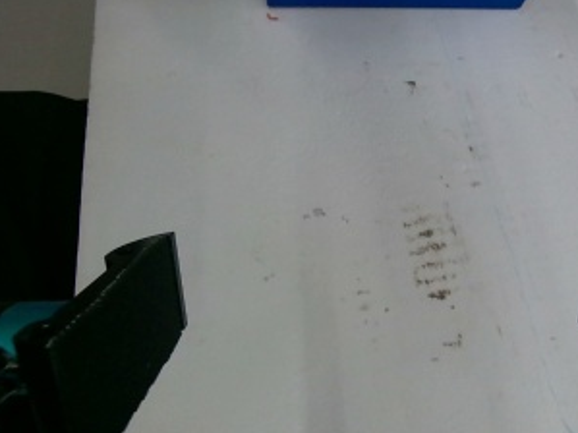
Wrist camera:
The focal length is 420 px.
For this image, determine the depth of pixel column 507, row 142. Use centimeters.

33 centimeters.

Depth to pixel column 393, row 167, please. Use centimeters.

32 centimeters.

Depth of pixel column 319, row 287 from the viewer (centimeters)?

29 centimeters.

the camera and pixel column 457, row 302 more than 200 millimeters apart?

Yes.

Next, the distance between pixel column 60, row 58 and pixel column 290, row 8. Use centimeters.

109 centimeters.

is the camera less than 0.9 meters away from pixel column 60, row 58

No.

